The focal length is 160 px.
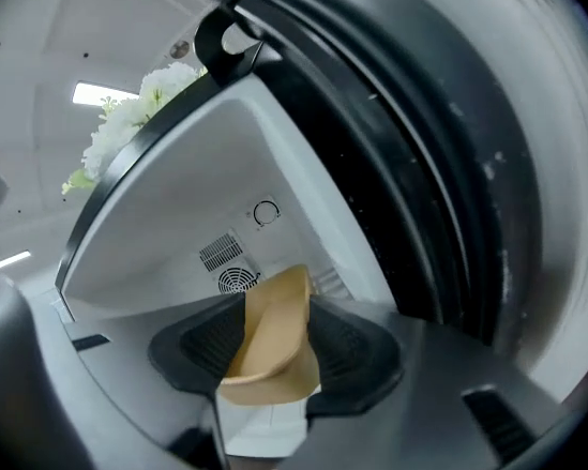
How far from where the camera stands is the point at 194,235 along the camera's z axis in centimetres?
27.2

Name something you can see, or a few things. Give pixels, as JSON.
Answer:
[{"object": "container", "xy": [279, 307]}]

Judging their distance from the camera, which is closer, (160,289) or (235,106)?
(235,106)

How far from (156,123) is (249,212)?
0.220m

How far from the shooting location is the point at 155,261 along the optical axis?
0.867 feet

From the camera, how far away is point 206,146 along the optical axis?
88 mm

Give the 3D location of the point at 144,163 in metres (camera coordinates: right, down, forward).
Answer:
(-0.093, -0.043, 0.070)

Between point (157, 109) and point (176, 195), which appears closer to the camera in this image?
point (157, 109)

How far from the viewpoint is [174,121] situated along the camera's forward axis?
0.214 ft

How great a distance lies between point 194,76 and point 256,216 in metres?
0.226

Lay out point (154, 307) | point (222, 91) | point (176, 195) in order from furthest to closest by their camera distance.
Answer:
point (154, 307) → point (176, 195) → point (222, 91)

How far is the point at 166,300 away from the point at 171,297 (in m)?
0.015

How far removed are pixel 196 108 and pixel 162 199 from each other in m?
0.086

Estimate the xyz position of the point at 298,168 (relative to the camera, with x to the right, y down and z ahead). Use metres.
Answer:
(0.002, -0.033, 0.076)

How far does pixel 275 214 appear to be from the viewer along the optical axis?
284 millimetres

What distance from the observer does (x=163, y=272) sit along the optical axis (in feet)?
0.987

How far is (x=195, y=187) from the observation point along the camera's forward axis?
129 millimetres

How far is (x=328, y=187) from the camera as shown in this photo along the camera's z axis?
0.075 meters
